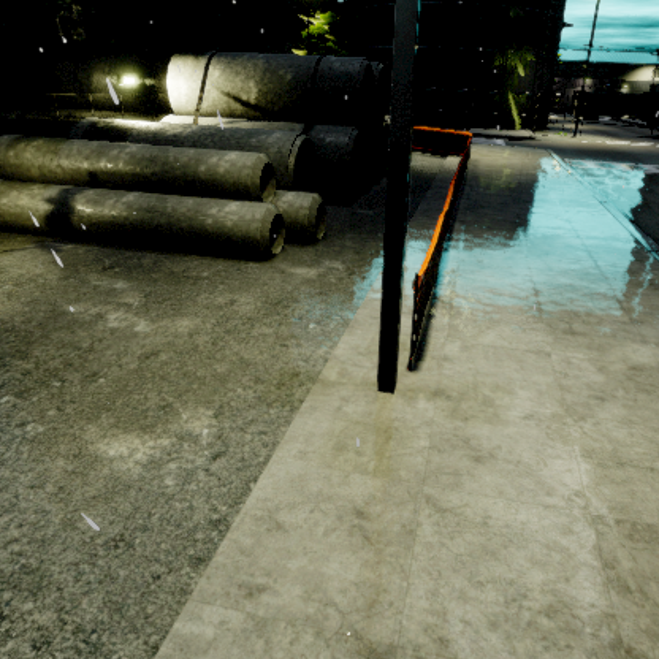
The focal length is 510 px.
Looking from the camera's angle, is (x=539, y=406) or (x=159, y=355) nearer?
(x=539, y=406)

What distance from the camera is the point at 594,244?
9.90m

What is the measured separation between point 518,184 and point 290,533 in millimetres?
15377

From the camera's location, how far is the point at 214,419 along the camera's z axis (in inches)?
201

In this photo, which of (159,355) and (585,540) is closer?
(585,540)

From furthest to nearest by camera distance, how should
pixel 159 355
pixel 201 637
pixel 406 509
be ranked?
pixel 159 355 → pixel 406 509 → pixel 201 637

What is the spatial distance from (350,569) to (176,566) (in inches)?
46.1

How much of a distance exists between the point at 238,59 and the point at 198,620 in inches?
554

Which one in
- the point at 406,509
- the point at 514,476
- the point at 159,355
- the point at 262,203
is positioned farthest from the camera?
the point at 262,203

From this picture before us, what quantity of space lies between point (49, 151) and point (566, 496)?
34.7 ft

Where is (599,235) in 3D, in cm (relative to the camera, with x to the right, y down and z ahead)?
(605, -211, 1056)

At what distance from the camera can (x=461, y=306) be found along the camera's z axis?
708cm

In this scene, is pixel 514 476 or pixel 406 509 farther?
pixel 514 476

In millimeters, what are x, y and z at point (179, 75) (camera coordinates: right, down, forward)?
(-4125, -7152, 14031)

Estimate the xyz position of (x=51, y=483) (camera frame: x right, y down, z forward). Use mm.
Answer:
(-2137, 1171, 4393)

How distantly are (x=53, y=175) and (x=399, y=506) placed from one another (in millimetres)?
9599

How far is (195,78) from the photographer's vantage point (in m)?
13.9

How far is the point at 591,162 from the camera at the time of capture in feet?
78.4

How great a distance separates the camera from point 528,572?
3332mm

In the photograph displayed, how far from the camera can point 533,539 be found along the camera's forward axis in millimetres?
3554

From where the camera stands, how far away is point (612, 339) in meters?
6.16

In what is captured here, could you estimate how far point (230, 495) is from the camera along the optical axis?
13.9 feet

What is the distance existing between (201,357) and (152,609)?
3.08 meters
